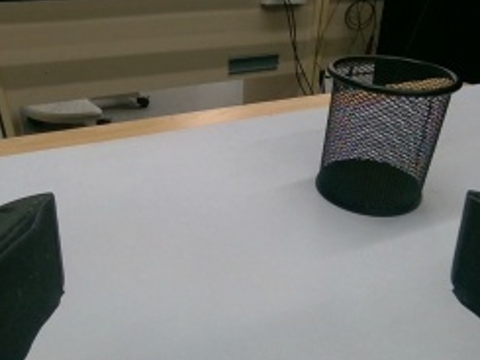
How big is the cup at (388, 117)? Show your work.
Real size ≈ 13.0 cm
Opposite edges: (374, 216), (397, 57)
Apparent size = √((397 - 374)² + (216 - 57)²) = 161 px
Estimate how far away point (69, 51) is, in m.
1.355
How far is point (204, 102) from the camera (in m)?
2.229
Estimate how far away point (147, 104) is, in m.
2.246
